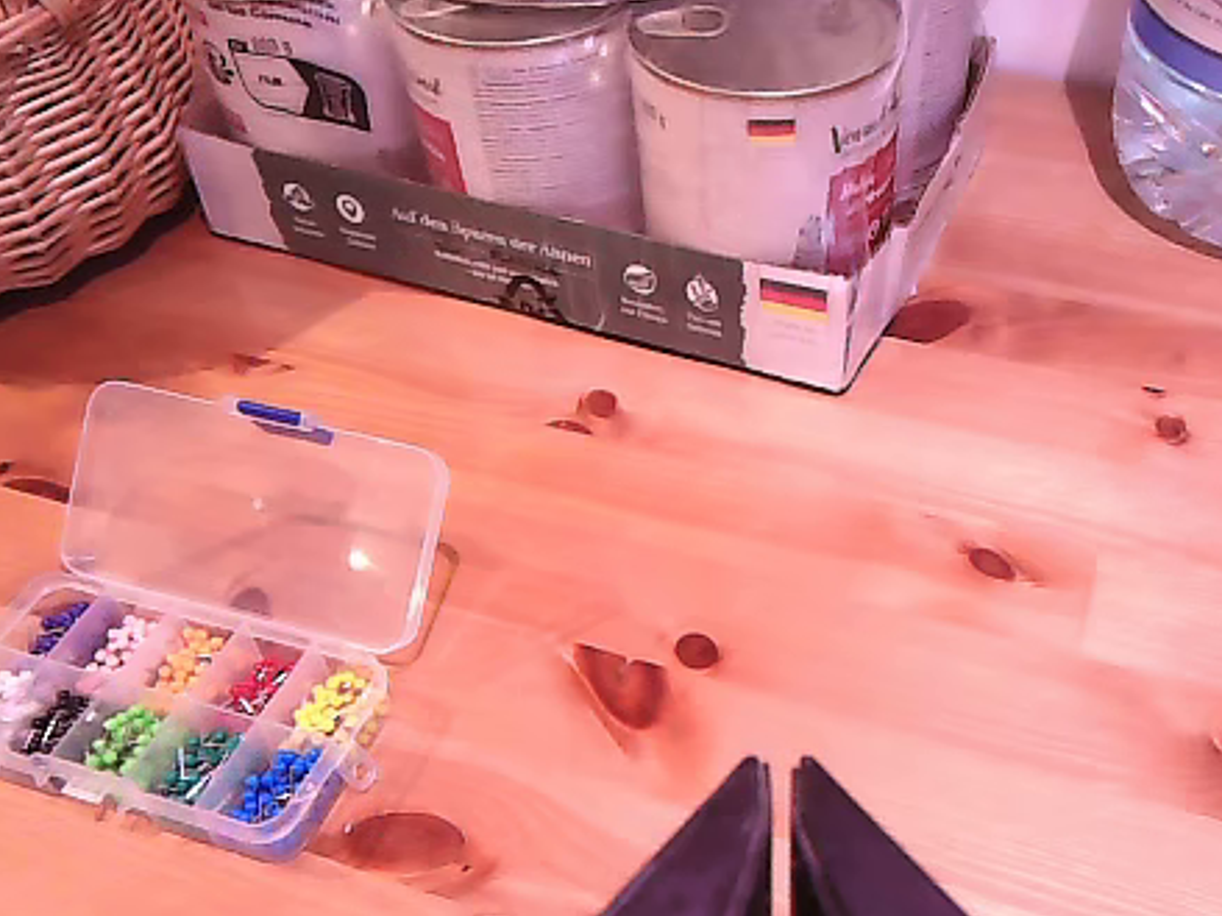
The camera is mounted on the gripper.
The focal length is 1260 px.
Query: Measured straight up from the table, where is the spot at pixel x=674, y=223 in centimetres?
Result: 5.6 centimetres
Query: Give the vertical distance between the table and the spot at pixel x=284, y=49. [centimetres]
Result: 9.6 centimetres
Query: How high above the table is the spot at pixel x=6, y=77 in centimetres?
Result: 9.6 centimetres
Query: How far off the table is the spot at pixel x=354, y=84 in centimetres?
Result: 8.3 centimetres
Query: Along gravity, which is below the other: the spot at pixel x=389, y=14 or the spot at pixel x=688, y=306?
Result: the spot at pixel x=688, y=306
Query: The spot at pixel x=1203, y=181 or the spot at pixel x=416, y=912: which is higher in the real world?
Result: the spot at pixel x=1203, y=181
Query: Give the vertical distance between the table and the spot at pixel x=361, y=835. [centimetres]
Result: 0.0 centimetres
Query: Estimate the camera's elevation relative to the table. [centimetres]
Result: 31.9 centimetres
